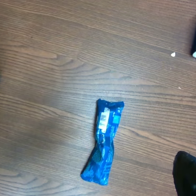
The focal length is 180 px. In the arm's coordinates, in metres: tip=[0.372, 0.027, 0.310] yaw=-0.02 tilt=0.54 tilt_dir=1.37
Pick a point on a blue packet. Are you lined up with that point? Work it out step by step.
Blue packet: at (104, 141)
Going straight down, the gripper lands at: (63, 122)
Error right in the image ≈ 0.088 m
Error up in the image ≈ -0.037 m
Image right, in the arm's axes = (cos(yaw), sin(yaw)) = (cos(-0.02), sin(-0.02)) = (1.000, -0.020)
Image up, in the arm's axes = (-sin(yaw), cos(yaw)) = (0.020, 1.000)
Move = error right × image right + error up × image up = 0.088 × (1.000, -0.020) + (-0.037) × (0.020, 1.000) = (0.087, -0.039) m
Target = tip + move = (0.372, 0.027) + (0.087, -0.039) = (0.459, -0.012) m
Distance to move = √(0.087² + (-0.039)²) = 0.095 m
Lined up (within 0.02 m)? 0.095 ≥ 0.02, so no
